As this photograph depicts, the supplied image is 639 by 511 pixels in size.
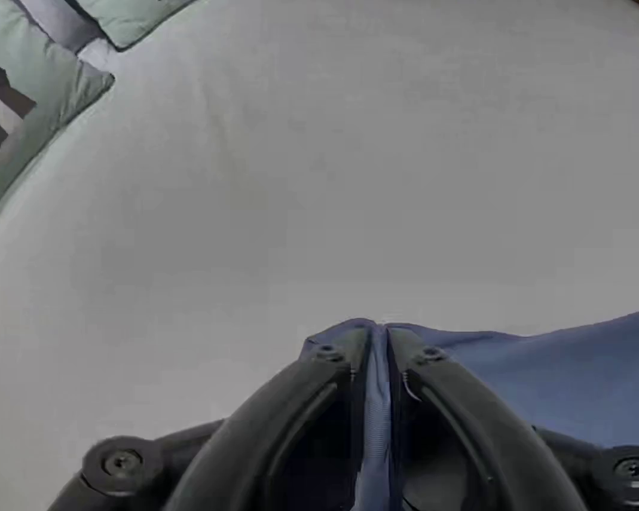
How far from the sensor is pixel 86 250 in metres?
0.245

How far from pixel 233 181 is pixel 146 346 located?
136mm

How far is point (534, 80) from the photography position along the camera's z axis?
0.274 m

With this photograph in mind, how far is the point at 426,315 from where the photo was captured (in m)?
0.180

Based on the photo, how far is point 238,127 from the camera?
292mm

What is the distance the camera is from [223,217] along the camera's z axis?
0.784ft

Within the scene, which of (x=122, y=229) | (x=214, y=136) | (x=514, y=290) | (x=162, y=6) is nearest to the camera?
(x=514, y=290)

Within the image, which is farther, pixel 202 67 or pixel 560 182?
pixel 202 67

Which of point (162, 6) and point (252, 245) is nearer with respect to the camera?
point (252, 245)

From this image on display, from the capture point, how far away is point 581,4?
410mm

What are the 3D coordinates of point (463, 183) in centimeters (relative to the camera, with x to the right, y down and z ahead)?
(10.1, -4.9, 22.0)

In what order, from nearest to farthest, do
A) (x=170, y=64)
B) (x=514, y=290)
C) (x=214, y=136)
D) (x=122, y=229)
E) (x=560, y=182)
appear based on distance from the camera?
1. (x=514, y=290)
2. (x=560, y=182)
3. (x=122, y=229)
4. (x=214, y=136)
5. (x=170, y=64)

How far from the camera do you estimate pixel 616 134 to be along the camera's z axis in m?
0.219

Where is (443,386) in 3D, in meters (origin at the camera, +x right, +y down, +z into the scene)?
(0.028, 0.033, 0.076)

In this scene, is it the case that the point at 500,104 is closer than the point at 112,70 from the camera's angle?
Yes

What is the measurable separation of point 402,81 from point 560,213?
0.653ft

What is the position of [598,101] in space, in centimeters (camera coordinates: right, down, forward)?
(29.1, -15.3, 24.6)

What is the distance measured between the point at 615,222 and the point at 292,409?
24.6 cm

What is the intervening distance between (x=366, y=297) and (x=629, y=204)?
215 millimetres

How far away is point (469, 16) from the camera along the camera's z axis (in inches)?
14.87

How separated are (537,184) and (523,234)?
0.050 meters

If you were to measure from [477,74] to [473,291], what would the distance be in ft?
0.811

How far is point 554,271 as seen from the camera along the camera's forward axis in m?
0.175
